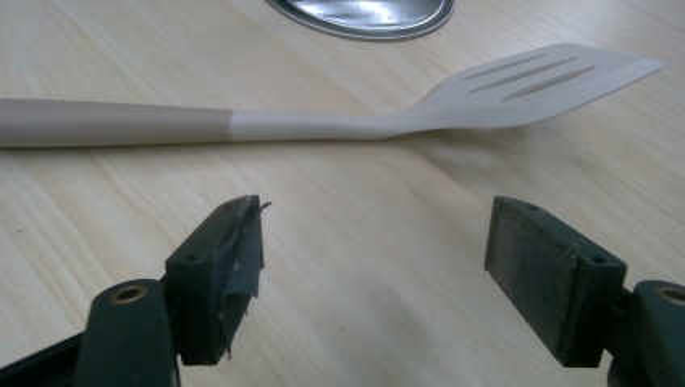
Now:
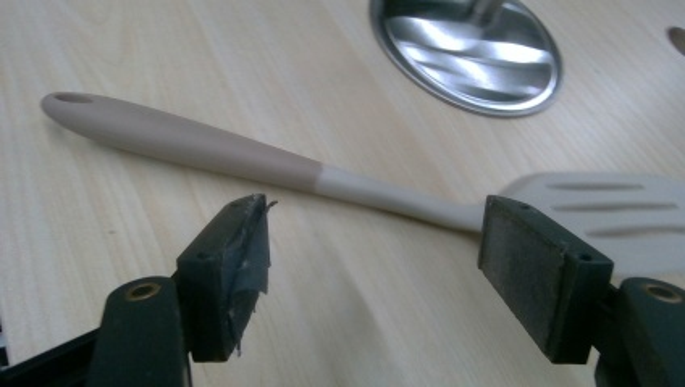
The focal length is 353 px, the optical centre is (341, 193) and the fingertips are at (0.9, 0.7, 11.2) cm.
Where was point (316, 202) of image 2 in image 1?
[237, 149]
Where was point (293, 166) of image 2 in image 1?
[203, 121]
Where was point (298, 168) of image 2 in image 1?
[209, 121]
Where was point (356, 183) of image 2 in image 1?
[272, 120]
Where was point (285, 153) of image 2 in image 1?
[191, 111]
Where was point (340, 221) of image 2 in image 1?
[267, 162]
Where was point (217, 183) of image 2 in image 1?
[128, 156]
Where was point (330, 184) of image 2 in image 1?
[245, 128]
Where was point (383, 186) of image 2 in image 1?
[301, 117]
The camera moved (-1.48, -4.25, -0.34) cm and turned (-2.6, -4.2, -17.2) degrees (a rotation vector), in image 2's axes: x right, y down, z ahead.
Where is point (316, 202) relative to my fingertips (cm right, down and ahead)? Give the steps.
Same point in image 1: (237, 149)
Lens distortion: small
Corrected for the turn = (237, 149) rotated by (2.6, 4.2, 17.2) degrees = (283, 109)
Disparity in y = 109 - 202 = -93 px
Pixels from centre = 109 - 193 = -84 px
Depth = (focal length * move down - pixels from centre * move ahead) / disparity = (353 * (-4.25) - (-84) * (-0.34)) / (-93) = (-1500.25 - 28.56) / (-93) = -1528.81 / (-93) = 16.4 cm
Right of the camera = (x - centre x) * depth / focal length = (316 - 341) * 16.4 / 353 = -1.2 cm
Down from the camera = (y - centre y) * depth / focal length = (202 - 193) * 16.4 / 353 = 0.4 cm
From the fingertips = (right, down, depth) - fingertips = (-1.2, 0.4, 16.4) - (0.9, 0.7, 11.2) = (-2.1, -0.3, 5.2) cm
Is that point where the fingertips would close? no
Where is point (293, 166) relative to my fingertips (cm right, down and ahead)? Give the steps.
Same point in image 1: (203, 121)
Lens distortion: small
Corrected for the turn = (203, 121) rotated by (2.6, 4.2, 17.2) degrees = (259, 73)
Disparity in y = 73 - 166 = -93 px
Pixels from centre = 73 - 193 = -120 px
Depth = (focal length * move down - pixels from centre * move ahead) / disparity = (353 * (-4.25) - (-120) * (-0.34)) / (-93) = (-1500.25 - 40.8) / (-93) = -1541.05 / (-93) = 16.6 cm
Right of the camera = (x - centre x) * depth / focal length = (293 - 341) * 16.6 / 353 = -2.3 cm
Down from the camera = (y - centre y) * depth / focal length = (166 - 193) * 16.6 / 353 = -1.3 cm
From the fingertips = (right, down, depth) - fingertips = (-2.3, -1.3, 16.6) - (0.9, 0.7, 11.2) = (-3.2, -2.0, 5.4) cm
Is that point where the fingertips would close? no
